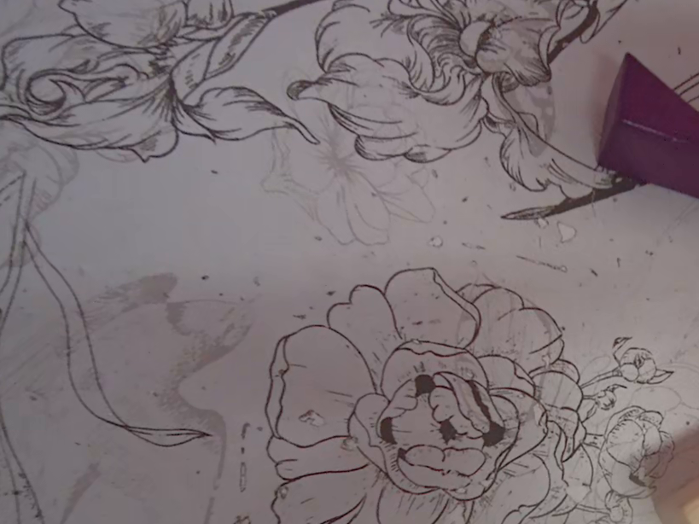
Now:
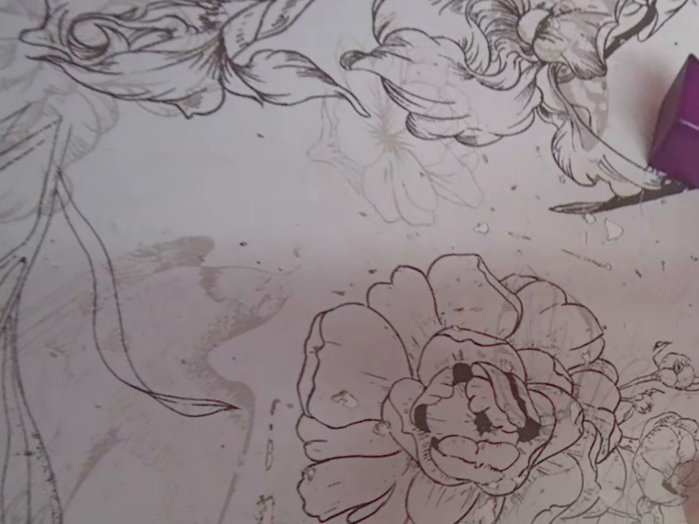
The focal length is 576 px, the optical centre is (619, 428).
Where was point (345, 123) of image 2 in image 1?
[295, 152]
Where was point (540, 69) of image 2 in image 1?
[484, 80]
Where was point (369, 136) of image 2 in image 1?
[320, 162]
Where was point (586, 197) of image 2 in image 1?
[537, 202]
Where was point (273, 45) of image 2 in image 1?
[222, 83]
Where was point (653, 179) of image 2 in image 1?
[603, 178]
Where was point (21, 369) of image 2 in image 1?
[4, 414]
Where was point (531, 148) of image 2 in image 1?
[479, 158]
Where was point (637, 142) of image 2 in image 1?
[586, 143]
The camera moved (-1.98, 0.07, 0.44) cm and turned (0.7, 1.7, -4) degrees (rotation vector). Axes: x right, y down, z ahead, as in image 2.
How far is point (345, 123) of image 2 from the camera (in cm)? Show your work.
In image 1: (295, 152)
Lens distortion: small, but non-square pixels can throw off triangulation
Depth: about 19.1 cm
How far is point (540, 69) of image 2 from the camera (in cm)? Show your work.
In image 1: (484, 80)
Lens distortion: small, but non-square pixels can throw off triangulation
Depth: about 21.3 cm
